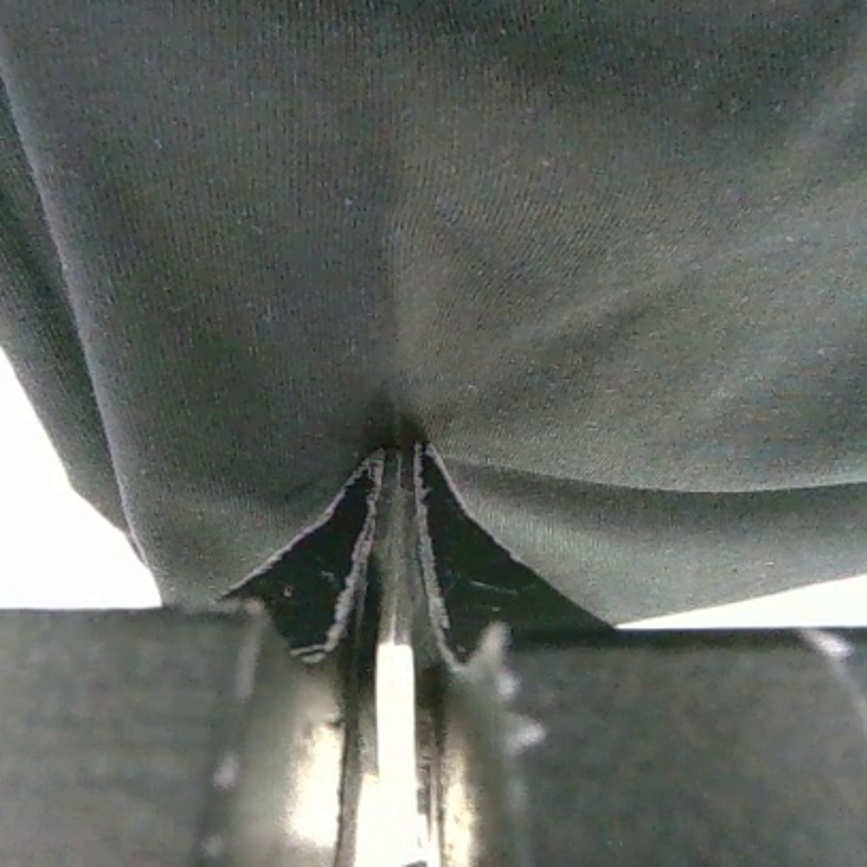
Q1. Horizontally speaking, is the black cloth at (635, 173) right of the tool tip? (yes/no)
A1. Yes

